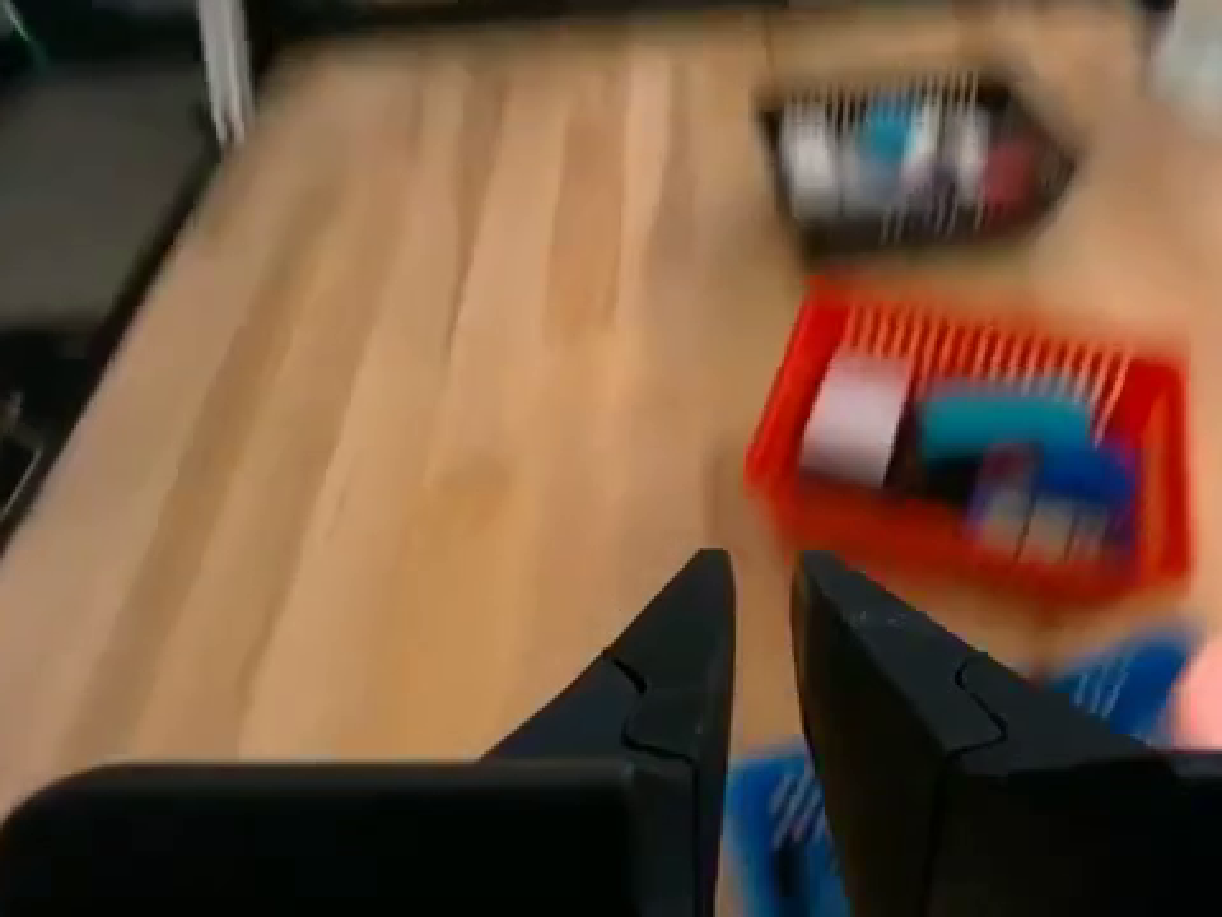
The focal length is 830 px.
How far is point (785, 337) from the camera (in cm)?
42.3
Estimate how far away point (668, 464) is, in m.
0.38
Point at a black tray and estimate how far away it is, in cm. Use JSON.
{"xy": [938, 220], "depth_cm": 42.0}
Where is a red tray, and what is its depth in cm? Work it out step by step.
Pixel: (882, 531)
Edges: (765, 408), (1187, 492)
Size in pixels = √((1187 − 765)² + (492 − 408)²) = 430 px
Real size ≈ 15.5 cm
Depth = focal length × real size / size in pixels = 830 × 15.5 / 430 = 29.9 cm
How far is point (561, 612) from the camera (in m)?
0.34
